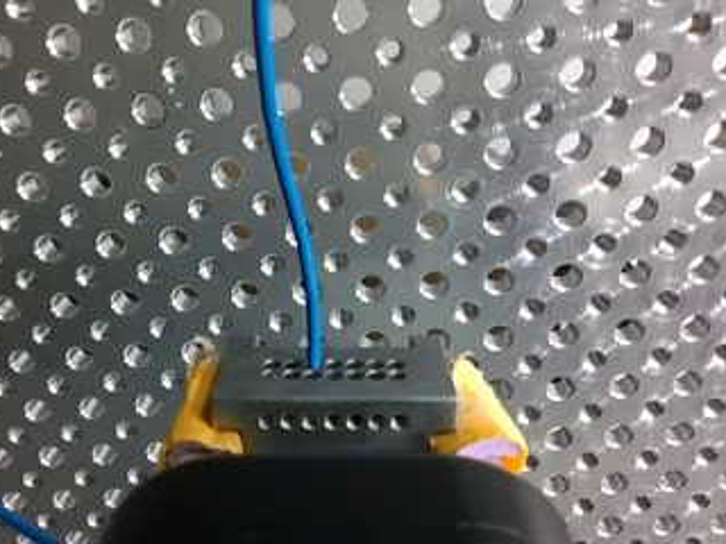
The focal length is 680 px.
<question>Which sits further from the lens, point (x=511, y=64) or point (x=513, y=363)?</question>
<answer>Point (x=513, y=363).</answer>
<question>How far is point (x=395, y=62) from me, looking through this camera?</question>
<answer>Approx. 7.5 inches.</answer>
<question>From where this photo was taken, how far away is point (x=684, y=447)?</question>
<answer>Approx. 9.4 inches.</answer>
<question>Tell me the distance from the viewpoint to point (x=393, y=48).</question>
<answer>Approx. 7.6 inches.</answer>
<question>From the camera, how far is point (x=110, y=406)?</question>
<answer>Approx. 9.2 inches.</answer>
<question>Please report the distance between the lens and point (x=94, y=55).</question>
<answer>Approx. 7.5 inches.</answer>
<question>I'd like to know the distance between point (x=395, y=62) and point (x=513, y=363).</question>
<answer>Approx. 4.1 inches.</answer>
